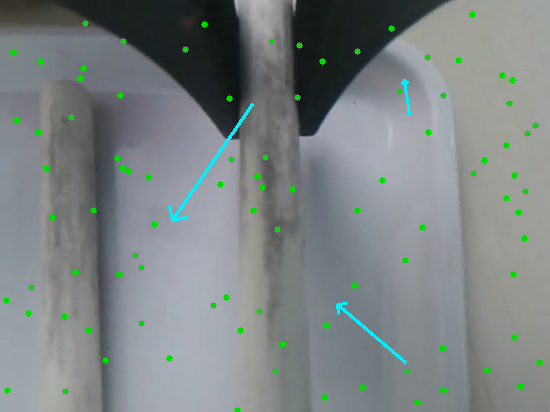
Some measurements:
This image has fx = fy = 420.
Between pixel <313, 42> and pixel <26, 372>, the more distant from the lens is pixel <26, 372>.
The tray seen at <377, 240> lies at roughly 122 millimetres from the camera.
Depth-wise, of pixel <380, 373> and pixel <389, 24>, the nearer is pixel <389, 24>.
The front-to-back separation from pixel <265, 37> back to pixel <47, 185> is 32 millimetres.
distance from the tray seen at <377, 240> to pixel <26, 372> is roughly 106 millimetres
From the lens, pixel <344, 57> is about 78 millimetres away.
